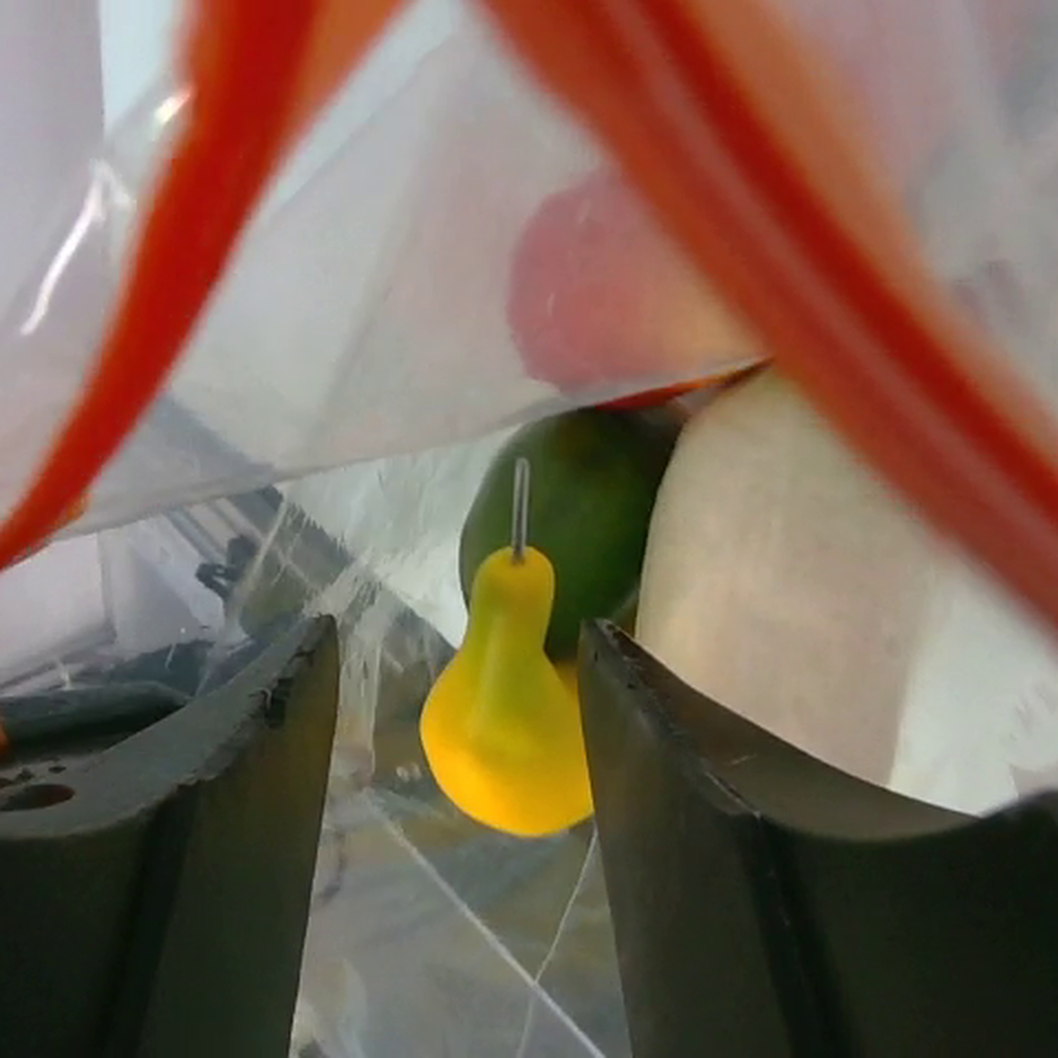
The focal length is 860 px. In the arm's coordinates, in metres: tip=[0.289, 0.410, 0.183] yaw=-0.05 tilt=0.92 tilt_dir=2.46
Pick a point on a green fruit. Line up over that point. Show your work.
Green fruit: pixel (587, 494)
Spot straight below the gripper: (738, 485)
Error right in the picture: about -0.034 m
Error up in the picture: about -0.008 m
Picture right, in the arm's axes = (cos(yaw), sin(yaw)) = (cos(-0.05), sin(-0.05)) = (0.999, -0.050)
Picture up, in the arm's axes = (-sin(yaw), cos(yaw)) = (0.050, 0.999)
Move = error right * picture right + error up * picture up = -0.034 * (0.999, -0.050) + (-0.008) * (0.050, 0.999) = (-0.034, -0.006) m
New position = tip + move = (0.289, 0.410) + (-0.034, -0.006) = (0.255, 0.404) m
Length of the move = sqrt((-0.034)^2 + (-0.006)^2) = 0.035 m
Lined up to begin with (within 0.02 m)? 0.035 >= 0.02, so no
